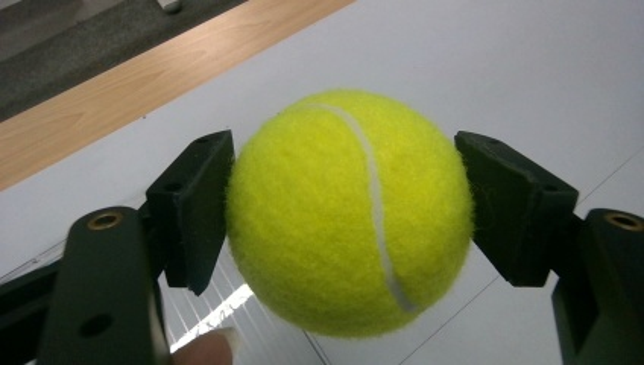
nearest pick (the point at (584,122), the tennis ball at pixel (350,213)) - The tennis ball at pixel (350,213)
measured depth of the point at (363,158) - 3.2 inches
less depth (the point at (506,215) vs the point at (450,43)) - The point at (506,215)
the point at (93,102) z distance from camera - 13.6 inches
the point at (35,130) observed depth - 13.1 inches
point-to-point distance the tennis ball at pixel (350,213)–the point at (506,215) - 1.7 inches
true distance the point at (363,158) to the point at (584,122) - 12.8 inches
